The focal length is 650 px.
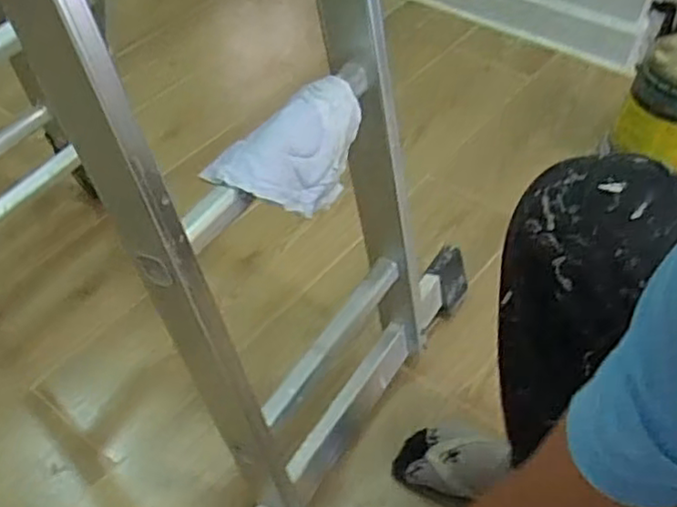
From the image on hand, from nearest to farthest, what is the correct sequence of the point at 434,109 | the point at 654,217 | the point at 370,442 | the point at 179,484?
the point at 654,217
the point at 179,484
the point at 370,442
the point at 434,109

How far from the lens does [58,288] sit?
1041 mm

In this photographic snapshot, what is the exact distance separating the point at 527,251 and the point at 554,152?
974 millimetres

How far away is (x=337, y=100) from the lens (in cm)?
67.6

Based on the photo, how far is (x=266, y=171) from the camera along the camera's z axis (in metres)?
0.590

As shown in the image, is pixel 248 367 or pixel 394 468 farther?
pixel 248 367

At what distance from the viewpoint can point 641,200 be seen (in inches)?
20.52

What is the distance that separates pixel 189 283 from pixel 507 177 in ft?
3.225

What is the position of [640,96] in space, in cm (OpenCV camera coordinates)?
(50.3, -26.3, 123.5)

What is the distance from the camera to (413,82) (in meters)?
1.500

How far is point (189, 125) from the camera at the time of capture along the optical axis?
152.8cm

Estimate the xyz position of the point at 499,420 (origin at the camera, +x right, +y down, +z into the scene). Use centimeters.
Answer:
(22.9, 24.2, 97.1)

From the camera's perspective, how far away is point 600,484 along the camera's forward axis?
0.372m

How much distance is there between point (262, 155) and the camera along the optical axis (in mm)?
596

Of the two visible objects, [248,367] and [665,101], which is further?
[665,101]

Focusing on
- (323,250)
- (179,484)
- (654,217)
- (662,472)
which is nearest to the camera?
(662,472)

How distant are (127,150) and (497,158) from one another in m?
1.087

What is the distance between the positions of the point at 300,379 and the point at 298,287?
1.277 feet

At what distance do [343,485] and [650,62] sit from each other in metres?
0.904

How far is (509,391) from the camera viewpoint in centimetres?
74.4

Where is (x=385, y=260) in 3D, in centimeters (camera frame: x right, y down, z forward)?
(5.9, 1.1, 87.7)

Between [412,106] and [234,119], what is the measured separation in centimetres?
41.3
